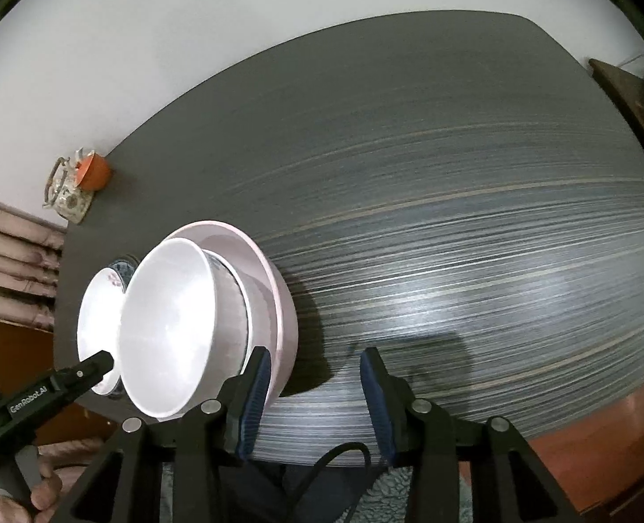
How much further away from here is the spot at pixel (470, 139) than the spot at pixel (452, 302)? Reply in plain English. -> Compared with the spot at pixel (452, 302), the spot at pixel (470, 139) is farther from the lens by 3.2 cm.
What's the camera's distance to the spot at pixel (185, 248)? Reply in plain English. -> Measured from the camera, the spot at pixel (185, 248) is 14.5 cm away.
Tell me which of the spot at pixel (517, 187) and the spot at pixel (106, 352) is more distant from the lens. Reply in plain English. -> Ranking the spot at pixel (517, 187) and the spot at pixel (106, 352) by depth, the farther comes out as the spot at pixel (517, 187).
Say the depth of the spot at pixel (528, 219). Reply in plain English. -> The estimated depth of the spot at pixel (528, 219) from the camera is 18.0 cm.
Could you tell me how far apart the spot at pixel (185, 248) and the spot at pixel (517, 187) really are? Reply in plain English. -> The distance from the spot at pixel (185, 248) to the spot at pixel (517, 187) is 26.1 cm.
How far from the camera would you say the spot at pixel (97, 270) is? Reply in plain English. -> The spot at pixel (97, 270) lies at roughly 33.9 cm from the camera.
